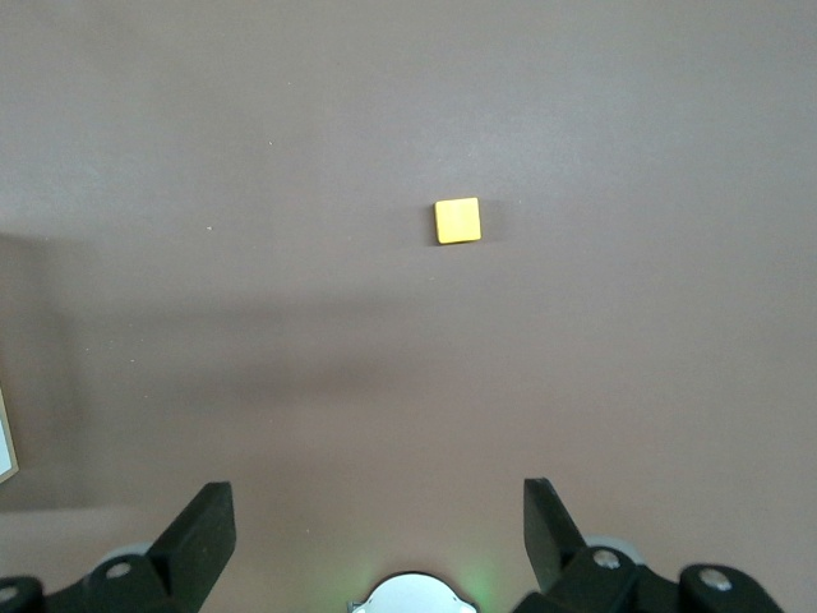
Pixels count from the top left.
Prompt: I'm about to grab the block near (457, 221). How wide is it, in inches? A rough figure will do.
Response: approx. 2 inches

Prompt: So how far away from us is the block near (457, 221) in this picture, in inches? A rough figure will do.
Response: approx. 24 inches

